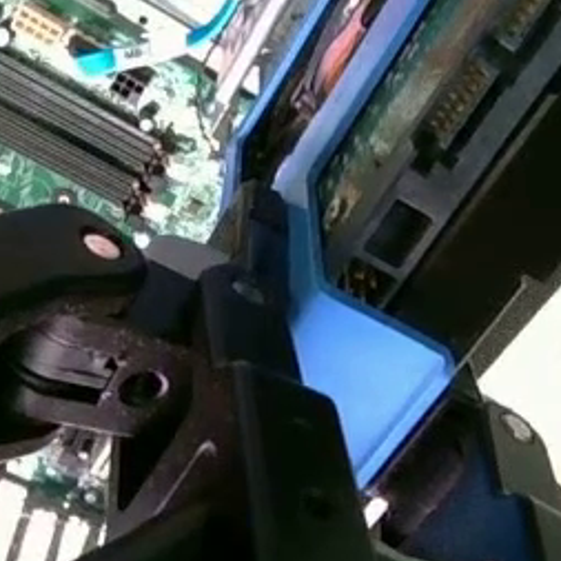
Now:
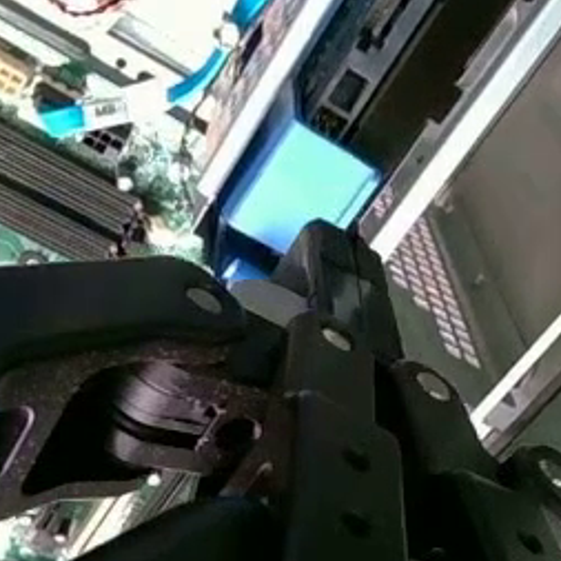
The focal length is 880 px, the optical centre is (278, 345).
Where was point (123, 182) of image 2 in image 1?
[144, 124]
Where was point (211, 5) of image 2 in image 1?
out of view
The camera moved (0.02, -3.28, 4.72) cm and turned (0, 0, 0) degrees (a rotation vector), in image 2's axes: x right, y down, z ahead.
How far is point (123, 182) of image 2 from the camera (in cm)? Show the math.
In image 1: (144, 124)
Lens distortion: small
With the camera's turn undone = (144, 124) rotated by (0, 0, 0) degrees = (144, 124)
Parallax in y = 124 − 182 = -58 px
Pixels from centre = 124 − 345 = -221 px
Depth = (focal length × move down − pixels from centre × move ahead) / parallax = (880 × (-3.28) − (-221) × 4.72) / (-58) = (-2886.4 − (-1043.12)) / (-58) = -1843.28 / (-58) = 31.8 cm
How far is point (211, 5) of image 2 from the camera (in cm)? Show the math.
In image 1: out of view, so can't triangulate
Depth by eye ≈ 30.2 cm
